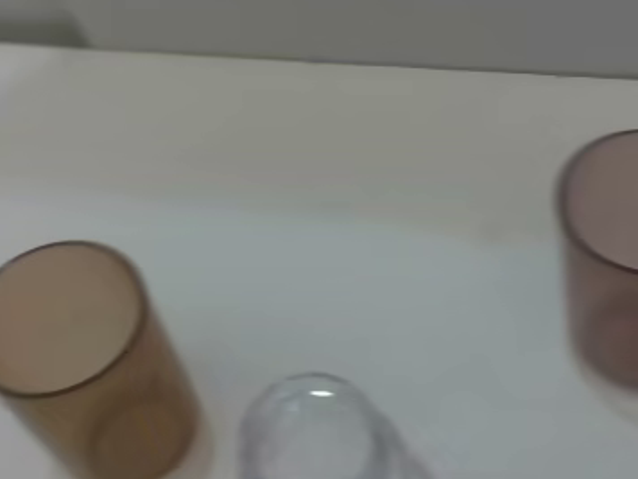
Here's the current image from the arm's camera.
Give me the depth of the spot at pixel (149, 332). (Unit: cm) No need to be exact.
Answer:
The depth is 41 cm.
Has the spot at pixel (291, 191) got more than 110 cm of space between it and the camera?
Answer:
Nope.
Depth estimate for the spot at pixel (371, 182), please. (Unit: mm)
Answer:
Looks like 555 mm.
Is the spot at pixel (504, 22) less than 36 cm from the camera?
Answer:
Nope.
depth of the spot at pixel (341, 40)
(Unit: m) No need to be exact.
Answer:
0.61 m from the camera.
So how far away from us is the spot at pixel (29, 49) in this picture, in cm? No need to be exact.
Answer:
It's roughly 67 cm from the lens.
